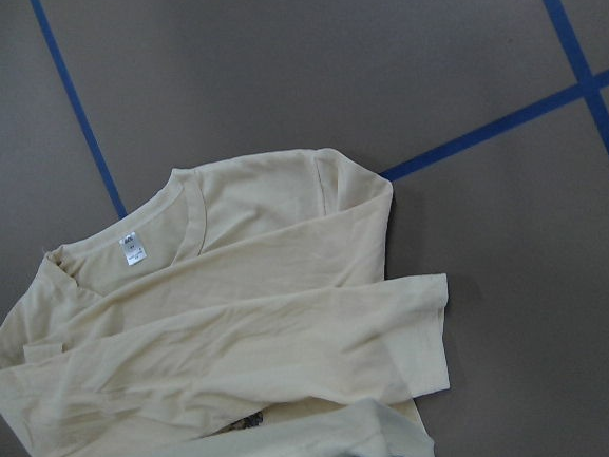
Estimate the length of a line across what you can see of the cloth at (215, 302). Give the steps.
Real span ~ 22.6 cm
Edges: (195, 168), (234, 420)
Span in the image = sqrt((234 - 195)**2 + (420 - 168)**2) = 255 px
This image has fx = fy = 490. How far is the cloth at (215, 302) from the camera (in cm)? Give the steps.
Depth = focal length * real span / span in the image = 490 * 22.6 / 255 = 43.4 cm
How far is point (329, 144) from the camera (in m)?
0.389
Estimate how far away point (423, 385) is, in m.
0.383
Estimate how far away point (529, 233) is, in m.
0.352
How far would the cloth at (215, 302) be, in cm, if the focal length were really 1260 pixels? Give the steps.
Depth = focal length * real span / span in the image = 1260 * 22.6 / 255 = 111.7 cm
